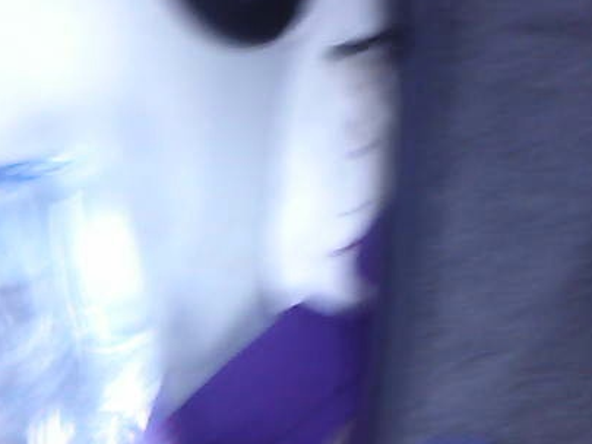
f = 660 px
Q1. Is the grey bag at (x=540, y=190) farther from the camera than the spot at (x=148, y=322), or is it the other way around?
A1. It's the spot at (x=148, y=322).

